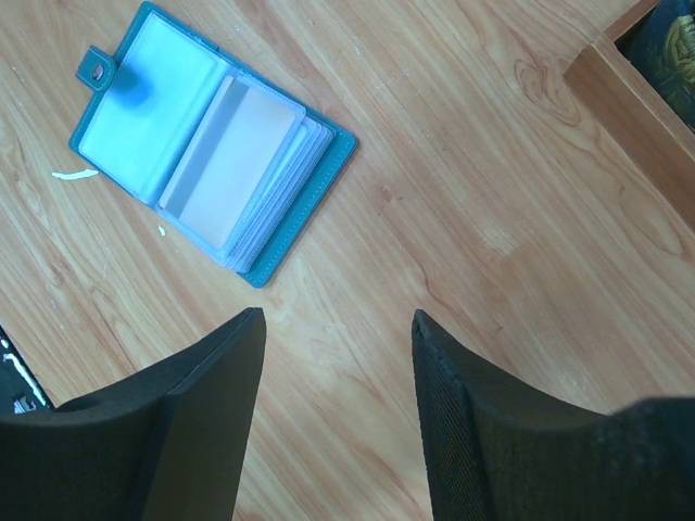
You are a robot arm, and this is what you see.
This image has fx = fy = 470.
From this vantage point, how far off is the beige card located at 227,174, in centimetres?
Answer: Roughly 26.0 centimetres.
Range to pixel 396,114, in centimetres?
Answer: Roughly 26.0 centimetres.
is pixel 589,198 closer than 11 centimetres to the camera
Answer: No.
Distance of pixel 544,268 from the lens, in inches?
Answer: Roughly 9.8 inches.
